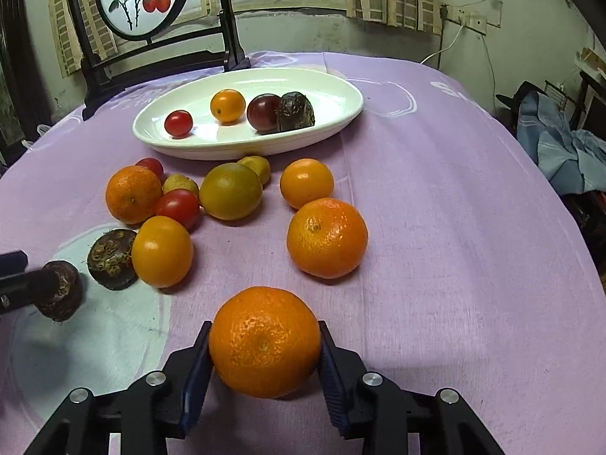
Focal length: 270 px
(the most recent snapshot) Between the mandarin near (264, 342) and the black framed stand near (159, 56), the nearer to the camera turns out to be the mandarin.
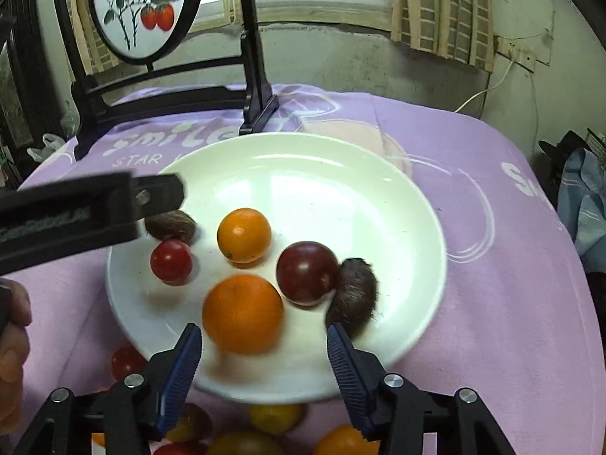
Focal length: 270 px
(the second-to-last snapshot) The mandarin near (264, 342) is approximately 42 mm in width.
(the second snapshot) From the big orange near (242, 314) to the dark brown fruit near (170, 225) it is 105 mm.
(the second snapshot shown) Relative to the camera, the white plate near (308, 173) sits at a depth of 252 mm.
